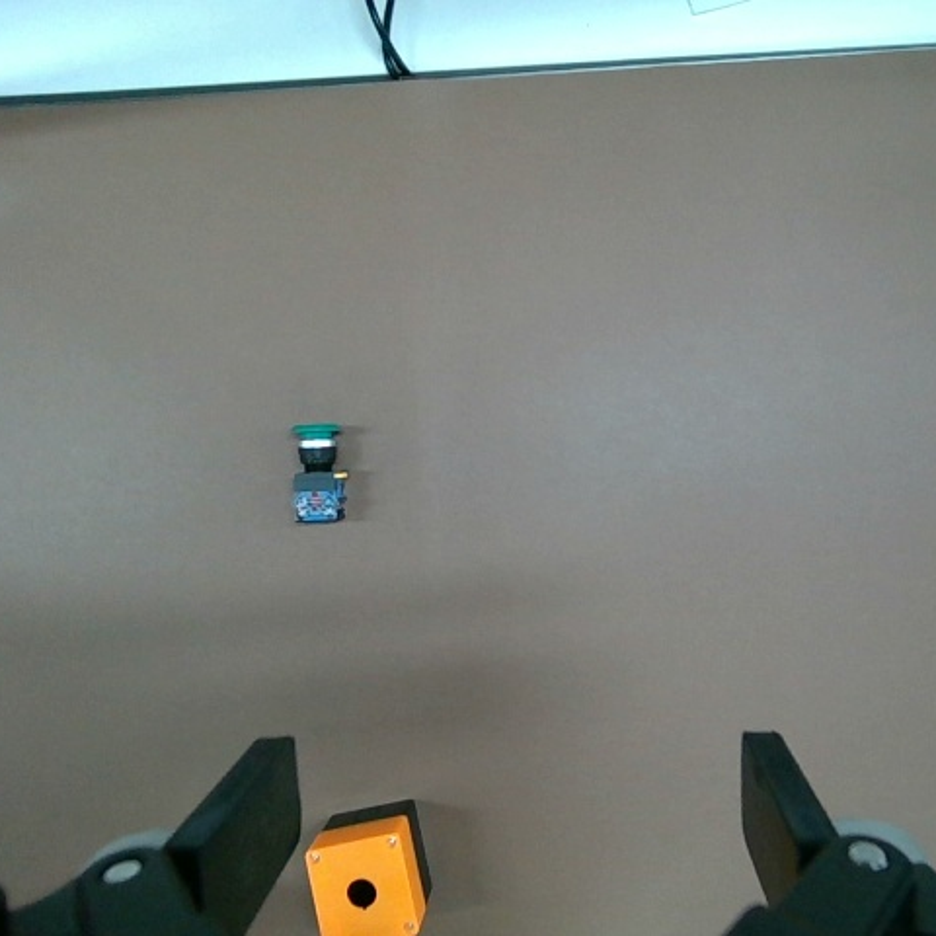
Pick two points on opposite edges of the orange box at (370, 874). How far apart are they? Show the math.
Physical span ≈ 8.6 cm
Endpoints: (310, 887), (425, 864)
Span in the image = √((425 - 310)² + (887 - 864)²) = 117 px
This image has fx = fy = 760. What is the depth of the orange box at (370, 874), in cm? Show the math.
Depth = focal length × physical span / span in the image = 760 × 8.6 / 117 = 55.9 cm
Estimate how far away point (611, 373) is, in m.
0.626
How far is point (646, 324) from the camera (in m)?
0.626
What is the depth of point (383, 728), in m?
0.622
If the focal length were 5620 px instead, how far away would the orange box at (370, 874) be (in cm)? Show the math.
Depth = focal length × physical span / span in the image = 5620 × 8.6 / 117 = 413.1 cm
